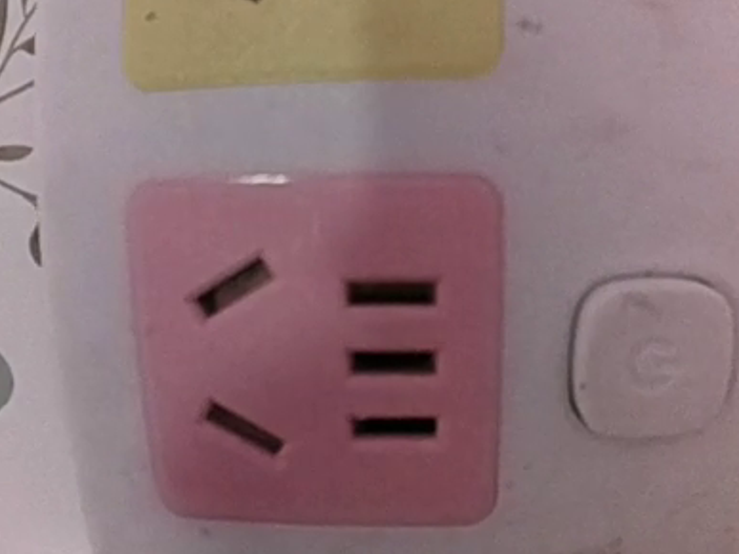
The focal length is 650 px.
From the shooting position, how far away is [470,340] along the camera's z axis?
0.058 m

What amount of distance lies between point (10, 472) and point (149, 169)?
0.075m

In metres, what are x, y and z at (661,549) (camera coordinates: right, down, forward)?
(0.031, 0.030, 0.061)

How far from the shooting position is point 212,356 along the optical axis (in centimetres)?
6.0

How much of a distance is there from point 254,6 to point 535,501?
0.178ft

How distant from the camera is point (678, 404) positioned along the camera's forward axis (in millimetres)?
58

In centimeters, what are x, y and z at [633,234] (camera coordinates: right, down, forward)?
(2.4, -0.4, 5.6)

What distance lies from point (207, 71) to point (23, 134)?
5.1 cm

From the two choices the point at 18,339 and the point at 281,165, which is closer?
the point at 281,165

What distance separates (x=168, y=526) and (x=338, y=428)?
0.023 meters

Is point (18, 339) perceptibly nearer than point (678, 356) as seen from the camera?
No

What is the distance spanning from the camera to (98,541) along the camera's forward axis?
0.066 metres

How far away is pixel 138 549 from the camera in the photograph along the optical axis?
0.217 ft

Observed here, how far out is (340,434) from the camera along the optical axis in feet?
0.200

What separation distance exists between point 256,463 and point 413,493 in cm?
1.6

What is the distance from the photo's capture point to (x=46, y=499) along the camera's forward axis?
0.330 feet

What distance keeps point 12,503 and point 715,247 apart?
0.383 ft

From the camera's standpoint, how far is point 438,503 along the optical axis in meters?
0.062

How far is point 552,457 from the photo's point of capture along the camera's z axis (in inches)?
2.37

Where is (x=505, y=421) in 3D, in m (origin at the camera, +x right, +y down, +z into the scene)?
(0.013, 0.014, 0.060)
